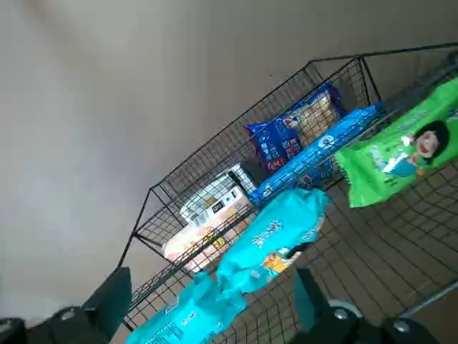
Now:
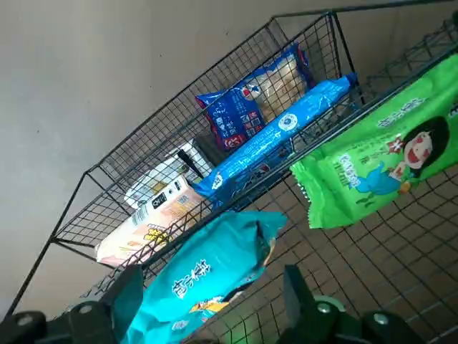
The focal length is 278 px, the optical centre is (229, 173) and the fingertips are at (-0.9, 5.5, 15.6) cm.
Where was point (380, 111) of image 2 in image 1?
[399, 120]
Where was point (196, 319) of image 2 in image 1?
[264, 277]
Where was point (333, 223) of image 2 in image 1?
[367, 201]
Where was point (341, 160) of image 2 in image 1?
[371, 150]
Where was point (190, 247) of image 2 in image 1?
[266, 212]
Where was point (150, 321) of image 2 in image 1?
[235, 266]
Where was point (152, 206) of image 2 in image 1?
[212, 211]
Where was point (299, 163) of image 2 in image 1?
[341, 154]
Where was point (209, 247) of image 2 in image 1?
[281, 211]
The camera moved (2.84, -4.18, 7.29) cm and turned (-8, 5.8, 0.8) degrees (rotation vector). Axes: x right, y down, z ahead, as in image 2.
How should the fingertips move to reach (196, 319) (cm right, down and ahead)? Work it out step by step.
In image 1: (264, 277)
Lens distortion: small
Without the rotation = (264, 277) rotated by (8, -5.8, -0.8) degrees = (236, 234)
Disparity in y = 234 - 319 = -85 px
Pixels from centre = 234 - 173 = 61 px
Depth = (focal length * move down - pixels from centre * move ahead) / disparity = (278 * (-4.18) - 61 * 7.29) / (-85) = (-1162.04 - 444.69) / (-85) = -1606.73 / (-85) = 18.9 cm
Right of the camera = (x - centre x) * depth / focal length = (196 - 229) * 18.9 / 278 = -2.2 cm
Down from the camera = (y - centre y) * depth / focal length = (319 - 173) * 18.9 / 278 = 9.9 cm
From the fingertips = (right, down, depth) - fingertips = (-2.2, 9.9, 18.9) - (-0.9, 5.5, 15.6) = (-1.3, 4.4, 3.3) cm
Is that point where the fingertips would close? no
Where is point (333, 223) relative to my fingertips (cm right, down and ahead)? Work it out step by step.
In image 1: (367, 201)
Lens distortion: small
Without the rotation = (367, 201) rotated by (8, -5.8, -0.8) degrees = (333, 160)
Disparity in y = 160 - 223 = -63 px
Pixels from centre = 160 - 173 = -13 px
Depth = (focal length * move down - pixels from centre * move ahead) / disparity = (278 * (-4.18) - (-13) * 7.29) / (-63) = (-1162.04 - (-94.77)) / (-63) = -1067.27 / (-63) = 16.9 cm
Right of the camera = (x - centre x) * depth / focal length = (333 - 229) * 16.9 / 278 = 6.3 cm
Down from the camera = (y - centre y) * depth / focal length = (223 - 173) * 16.9 / 278 = 3.0 cm
From the fingertips = (right, down, depth) - fingertips = (6.3, 3.0, 16.9) - (-0.9, 5.5, 15.6) = (7.2, -2.5, 1.3) cm
Is that point where the fingertips would close? no
